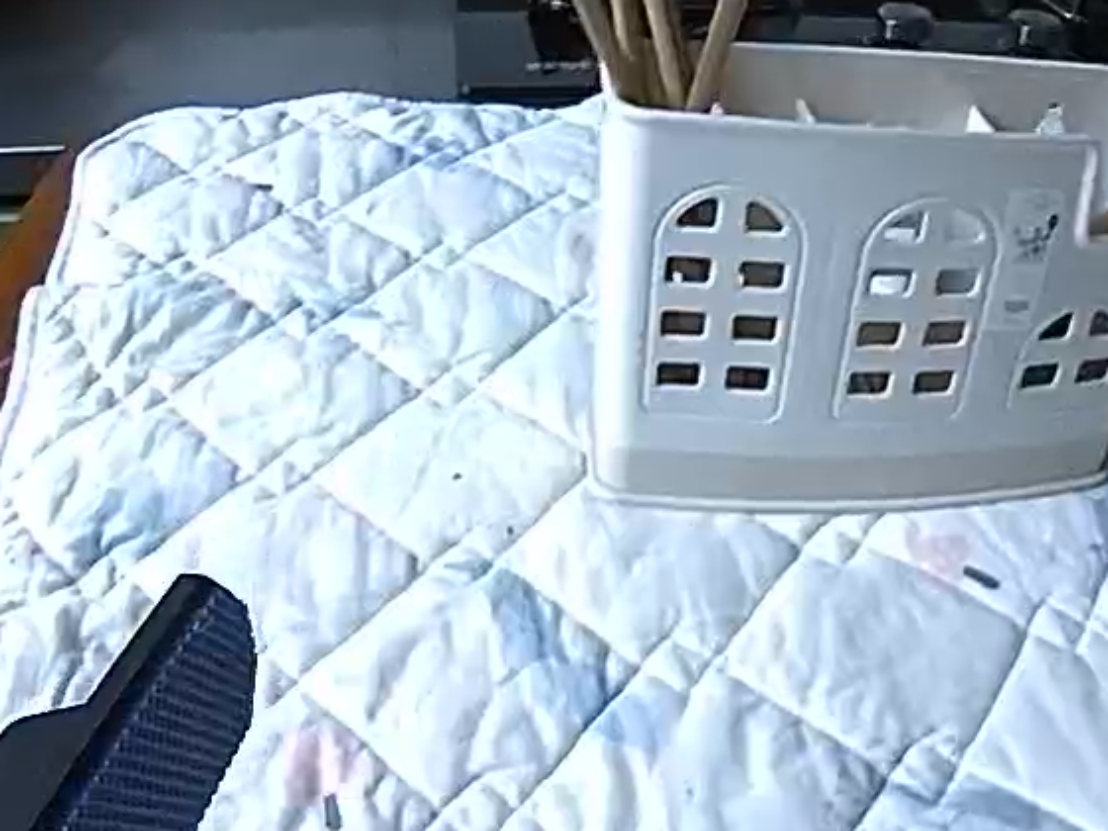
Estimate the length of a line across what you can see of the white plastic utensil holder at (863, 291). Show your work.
Physical span ≈ 15.5 cm
Edges: (879, 508), (890, 51)
Span in pixels = √((890 - 879)² + (508 - 51)²) = 457 px
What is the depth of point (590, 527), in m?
0.388
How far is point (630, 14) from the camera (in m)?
0.372
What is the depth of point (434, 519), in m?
0.387
